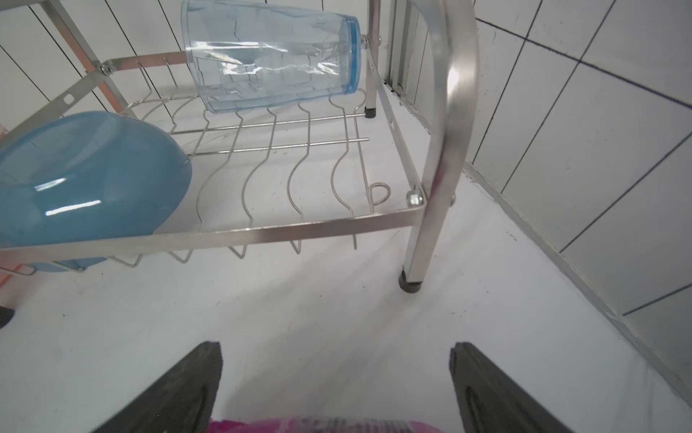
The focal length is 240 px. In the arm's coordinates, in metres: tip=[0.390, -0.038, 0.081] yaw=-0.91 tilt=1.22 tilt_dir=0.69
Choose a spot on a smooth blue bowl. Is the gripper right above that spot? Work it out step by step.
Smooth blue bowl: pixel (85, 179)
Where the gripper would land: (347, 390)
Error right in the picture ≈ -0.143 m
Error up in the picture ≈ 0.078 m
Picture right, in the arm's axes = (cos(yaw), sin(yaw)) = (cos(-0.91), sin(-0.91)) = (0.614, -0.790)
Picture up, in the arm's axes = (-sin(yaw), cos(yaw)) = (0.790, 0.614)
Move = error right · picture right + error up · picture up = -0.143 · (0.614, -0.790) + 0.078 · (0.790, 0.614) = (-0.026, 0.161) m
Goal = tip + move = (0.390, -0.038) + (-0.026, 0.161) = (0.364, 0.123) m
Distance to move = √((-0.026)² + 0.161²) = 0.163 m
Lined up (within 0.02 m)? 0.163 ≥ 0.02, so no
